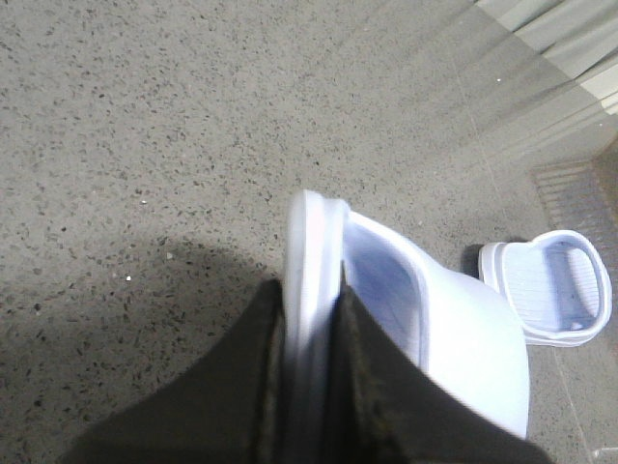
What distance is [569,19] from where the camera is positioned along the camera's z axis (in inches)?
30.18

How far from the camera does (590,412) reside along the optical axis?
17.07 inches

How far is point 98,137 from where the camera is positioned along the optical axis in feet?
0.717

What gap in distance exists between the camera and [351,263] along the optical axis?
171mm

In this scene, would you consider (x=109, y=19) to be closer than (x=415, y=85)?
Yes

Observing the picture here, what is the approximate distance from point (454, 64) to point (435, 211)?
24.9cm

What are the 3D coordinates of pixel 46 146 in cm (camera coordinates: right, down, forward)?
(-11.1, -2.7, 20.1)

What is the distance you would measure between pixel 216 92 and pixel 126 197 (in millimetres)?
96

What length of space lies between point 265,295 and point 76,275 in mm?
110

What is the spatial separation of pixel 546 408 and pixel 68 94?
15.87 inches

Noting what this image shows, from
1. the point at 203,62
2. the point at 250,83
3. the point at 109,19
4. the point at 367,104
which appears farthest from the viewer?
the point at 367,104

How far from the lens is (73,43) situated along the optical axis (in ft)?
0.755

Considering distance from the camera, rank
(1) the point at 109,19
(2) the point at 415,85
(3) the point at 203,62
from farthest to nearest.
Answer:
(2) the point at 415,85 > (3) the point at 203,62 > (1) the point at 109,19

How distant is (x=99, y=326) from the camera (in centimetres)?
18.6

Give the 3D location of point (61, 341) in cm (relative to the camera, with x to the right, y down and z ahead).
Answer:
(-9.1, 4.8, 17.6)

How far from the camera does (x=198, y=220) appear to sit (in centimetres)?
23.6

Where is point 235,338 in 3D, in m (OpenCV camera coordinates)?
(-0.014, 0.024, 0.090)

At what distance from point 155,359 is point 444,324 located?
0.117 metres

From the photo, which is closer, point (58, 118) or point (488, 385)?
point (488, 385)

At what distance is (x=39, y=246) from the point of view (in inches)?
7.22

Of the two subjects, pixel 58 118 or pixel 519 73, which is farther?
pixel 519 73

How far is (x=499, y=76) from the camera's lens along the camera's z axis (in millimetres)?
657
